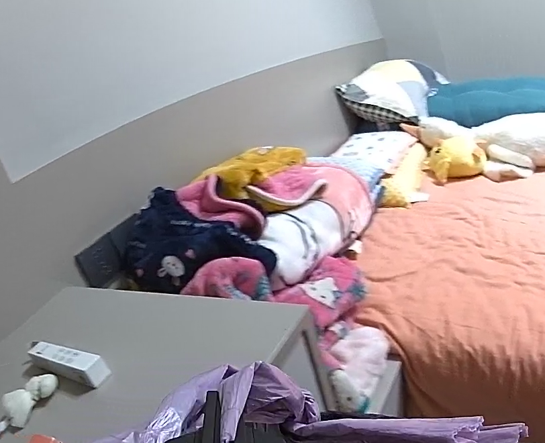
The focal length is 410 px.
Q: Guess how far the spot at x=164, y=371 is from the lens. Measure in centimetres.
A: 37.5cm
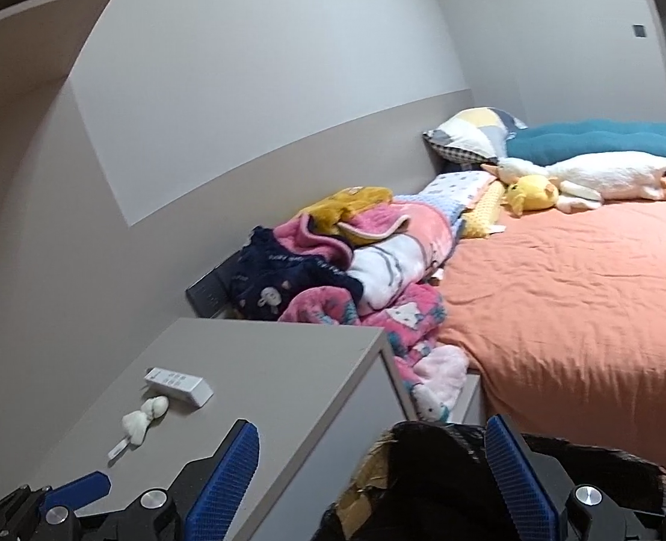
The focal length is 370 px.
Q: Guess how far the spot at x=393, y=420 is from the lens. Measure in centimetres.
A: 42.3cm
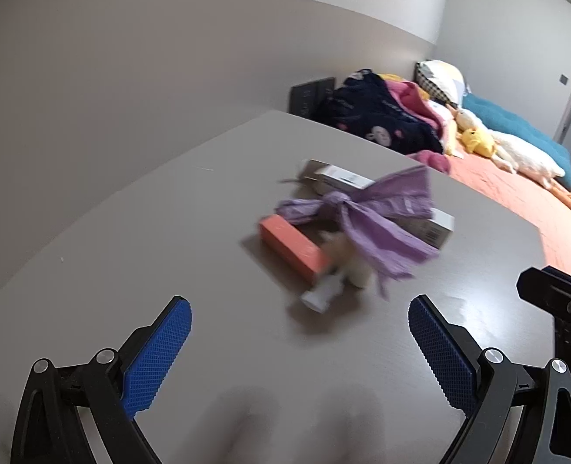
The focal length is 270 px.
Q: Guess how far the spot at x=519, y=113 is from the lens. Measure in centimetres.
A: 168.5cm
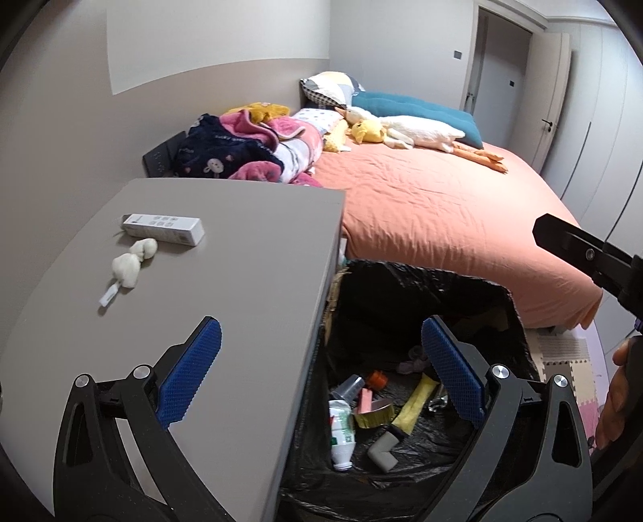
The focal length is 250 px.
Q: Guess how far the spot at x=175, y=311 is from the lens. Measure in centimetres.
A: 21.9cm
